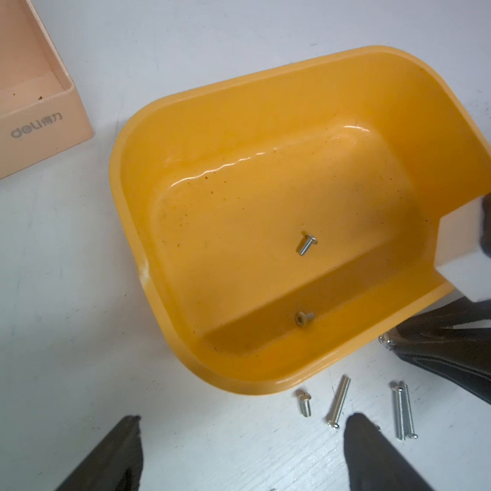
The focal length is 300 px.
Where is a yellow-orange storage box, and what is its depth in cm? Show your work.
Pixel: (122, 182)
Edge pixels: (231, 79), (382, 333)
Apparent size = sqrt((382 - 231)^2 + (333 - 79)^2) = 295 px
Real size: about 16.5 cm
Depth = focal length * real size / apparent size = 300 * 16.5 / 295 = 16.8 cm
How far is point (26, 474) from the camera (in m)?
0.165
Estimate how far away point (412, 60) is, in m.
0.219
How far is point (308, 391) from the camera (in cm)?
20.4
